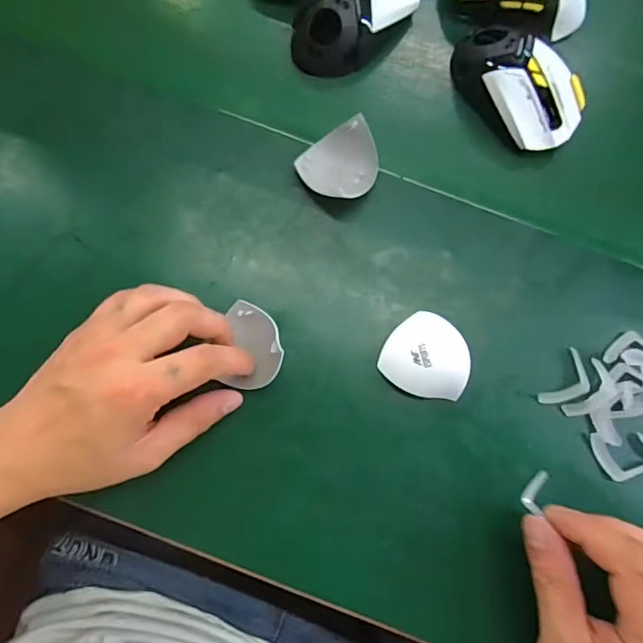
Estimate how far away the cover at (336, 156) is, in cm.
34.8
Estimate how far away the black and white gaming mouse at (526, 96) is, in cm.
37.4
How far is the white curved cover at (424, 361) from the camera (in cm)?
32.5
